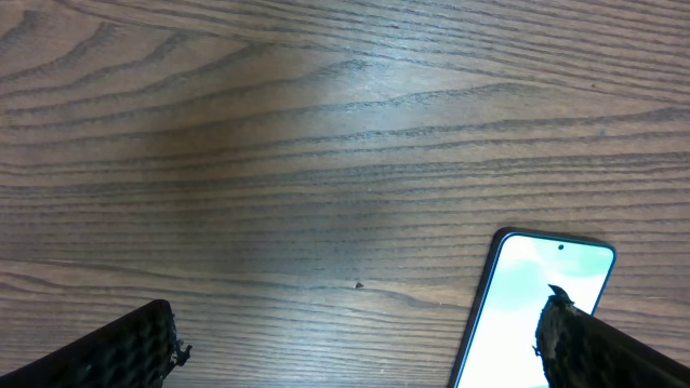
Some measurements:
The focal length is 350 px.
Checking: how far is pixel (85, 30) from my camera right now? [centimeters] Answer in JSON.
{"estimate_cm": 15.8}
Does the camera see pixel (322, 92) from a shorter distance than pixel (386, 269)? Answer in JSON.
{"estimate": true}
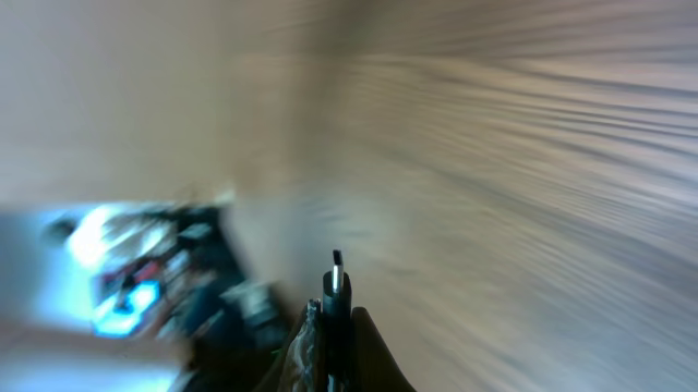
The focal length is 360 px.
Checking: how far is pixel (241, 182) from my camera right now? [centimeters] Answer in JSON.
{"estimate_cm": 72.7}
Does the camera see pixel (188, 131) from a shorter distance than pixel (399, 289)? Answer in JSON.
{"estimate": false}
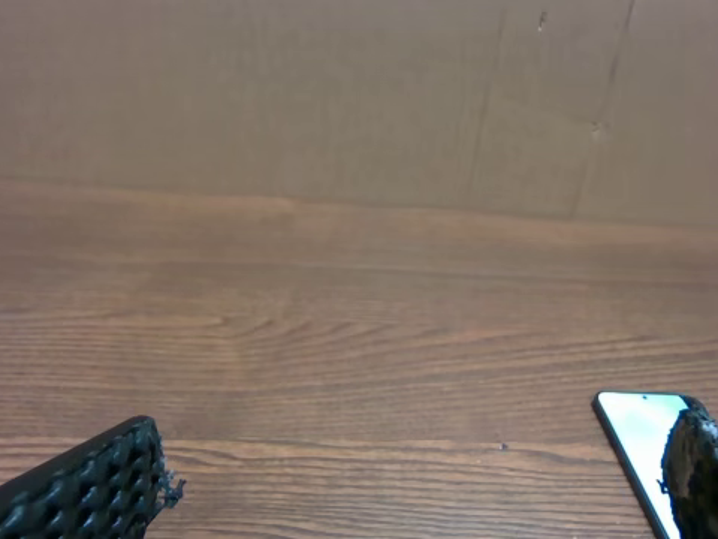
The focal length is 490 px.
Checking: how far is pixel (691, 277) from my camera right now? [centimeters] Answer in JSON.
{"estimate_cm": 50.7}
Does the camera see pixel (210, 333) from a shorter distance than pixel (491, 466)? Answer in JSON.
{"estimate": false}
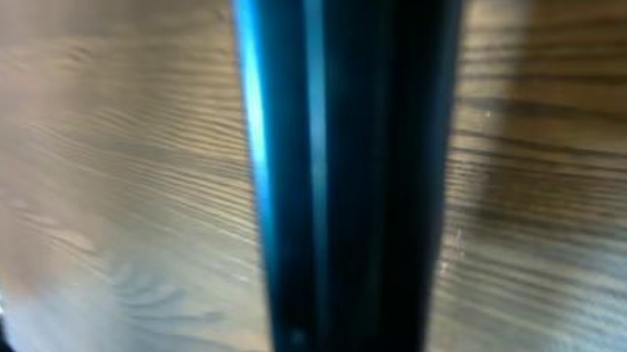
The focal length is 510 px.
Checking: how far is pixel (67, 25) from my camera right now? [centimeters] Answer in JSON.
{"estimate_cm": 37.9}
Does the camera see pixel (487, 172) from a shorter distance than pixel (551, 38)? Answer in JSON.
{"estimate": false}
